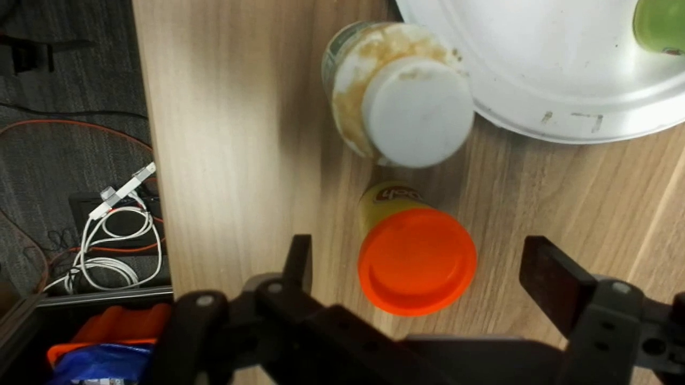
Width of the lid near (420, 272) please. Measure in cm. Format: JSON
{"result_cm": 5.0}
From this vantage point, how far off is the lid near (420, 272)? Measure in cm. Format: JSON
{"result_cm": 17.1}
